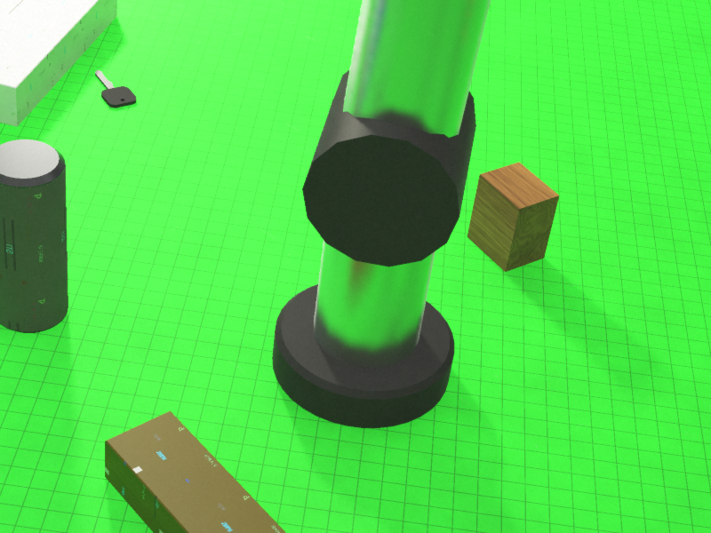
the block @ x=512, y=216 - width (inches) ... 2.5
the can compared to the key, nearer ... can
